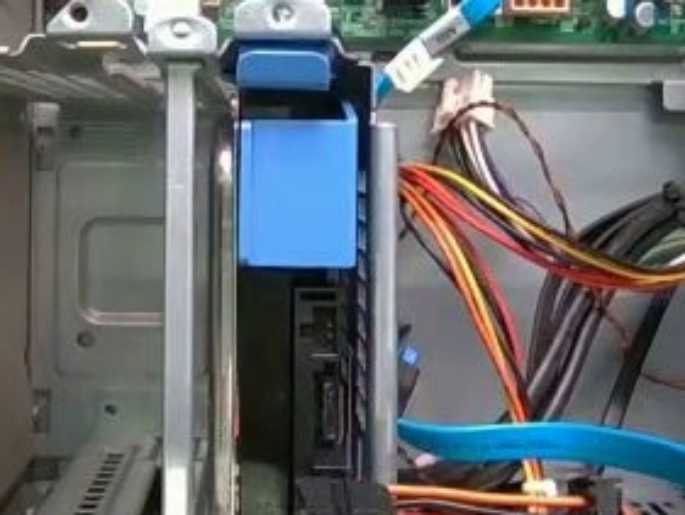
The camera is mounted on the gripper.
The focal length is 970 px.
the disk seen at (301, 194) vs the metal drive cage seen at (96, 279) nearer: The disk
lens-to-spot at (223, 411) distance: 181 millimeters
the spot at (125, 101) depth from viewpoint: 296 millimeters
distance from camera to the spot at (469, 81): 312 millimeters
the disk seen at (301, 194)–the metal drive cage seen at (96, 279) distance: 169 millimeters
